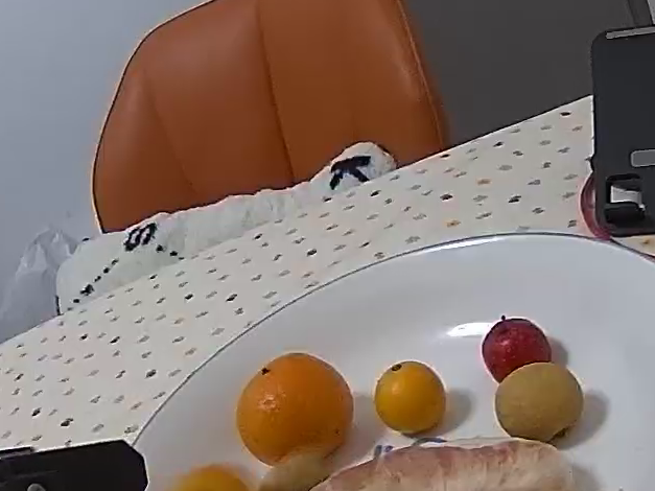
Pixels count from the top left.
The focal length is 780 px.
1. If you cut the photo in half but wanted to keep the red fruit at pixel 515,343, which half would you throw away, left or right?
left
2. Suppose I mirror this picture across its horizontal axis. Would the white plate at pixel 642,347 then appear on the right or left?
right
